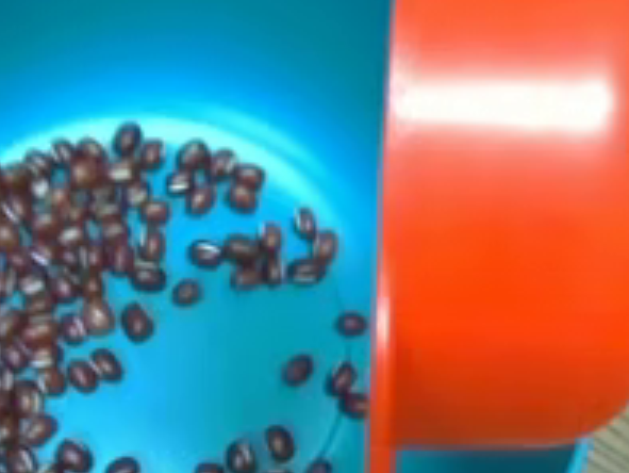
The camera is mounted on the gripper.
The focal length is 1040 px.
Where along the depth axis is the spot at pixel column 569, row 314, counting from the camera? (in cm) roughly 9.2 cm
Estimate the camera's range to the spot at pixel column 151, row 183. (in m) roughly 0.245 m
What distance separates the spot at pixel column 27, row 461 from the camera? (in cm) roughly 21.8 cm
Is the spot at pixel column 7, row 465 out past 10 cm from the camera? yes
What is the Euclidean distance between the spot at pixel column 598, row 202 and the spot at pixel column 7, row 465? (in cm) roughly 16.2 cm
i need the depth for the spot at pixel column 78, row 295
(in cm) roughly 23.3 cm
